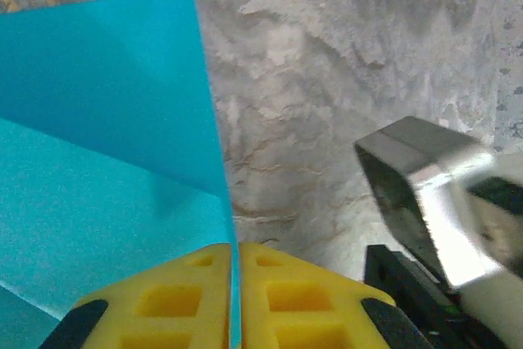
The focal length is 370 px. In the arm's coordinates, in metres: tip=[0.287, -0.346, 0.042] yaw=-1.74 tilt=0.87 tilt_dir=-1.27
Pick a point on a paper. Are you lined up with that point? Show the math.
Paper: at (64, 179)
Where the gripper would land if it went straight down: (182, 240)
Gap right in the picture ≈ -0.033 m
Gap up in the picture ≈ 0.024 m
Picture right, in the arm's axes = (cos(yaw), sin(yaw)) = (cos(-1.74), sin(-1.74)) = (-0.168, -0.986)
Picture up, in the arm's axes = (-sin(yaw), cos(yaw)) = (0.986, -0.168)
Move = gap right × picture right + gap up × picture up = -0.033 × (-0.168, -0.986) + 0.024 × (0.986, -0.168) = (0.029, 0.029) m
New position = tip + move = (0.287, -0.346) + (0.029, 0.029) = (0.316, -0.317) m
Length of the move = √(0.029² + 0.029²) = 0.041 m
Lined up (within 0.02 m)? 0.041 ≥ 0.02, so no
